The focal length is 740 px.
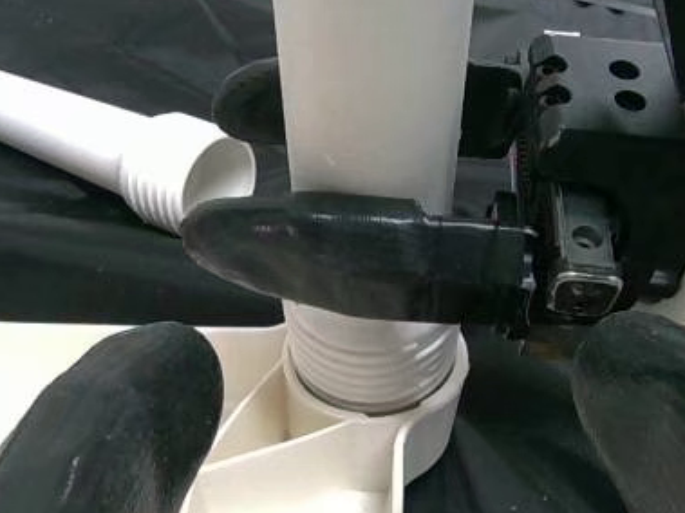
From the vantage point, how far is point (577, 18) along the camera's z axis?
488 mm

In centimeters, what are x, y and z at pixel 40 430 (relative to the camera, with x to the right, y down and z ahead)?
(-2.8, 1.6, 6.5)

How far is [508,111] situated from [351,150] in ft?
0.184

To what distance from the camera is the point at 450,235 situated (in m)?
0.138

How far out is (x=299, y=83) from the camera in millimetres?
139

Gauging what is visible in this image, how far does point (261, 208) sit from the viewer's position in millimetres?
142

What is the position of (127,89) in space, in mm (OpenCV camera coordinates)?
(-117, -90, 396)

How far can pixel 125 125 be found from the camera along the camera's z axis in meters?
0.292

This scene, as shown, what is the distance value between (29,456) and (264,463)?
12.2 cm

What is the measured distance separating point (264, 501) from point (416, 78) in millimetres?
113

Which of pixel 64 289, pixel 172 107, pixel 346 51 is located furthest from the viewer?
pixel 172 107

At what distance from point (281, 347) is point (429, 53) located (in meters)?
0.107

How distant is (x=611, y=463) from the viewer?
0.300 ft

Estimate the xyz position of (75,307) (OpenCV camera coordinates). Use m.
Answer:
(-0.093, 0.018, 0.249)

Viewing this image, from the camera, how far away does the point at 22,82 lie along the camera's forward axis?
322 millimetres

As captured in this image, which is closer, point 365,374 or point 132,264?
point 365,374

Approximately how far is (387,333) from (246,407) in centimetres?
5.2

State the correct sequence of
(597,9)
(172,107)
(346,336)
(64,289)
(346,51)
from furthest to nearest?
(597,9) → (172,107) → (64,289) → (346,336) → (346,51)

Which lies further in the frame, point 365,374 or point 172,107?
point 172,107

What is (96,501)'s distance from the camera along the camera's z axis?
60 millimetres

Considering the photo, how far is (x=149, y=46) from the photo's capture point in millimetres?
444

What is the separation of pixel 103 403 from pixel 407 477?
0.469 ft

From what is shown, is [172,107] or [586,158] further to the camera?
[172,107]
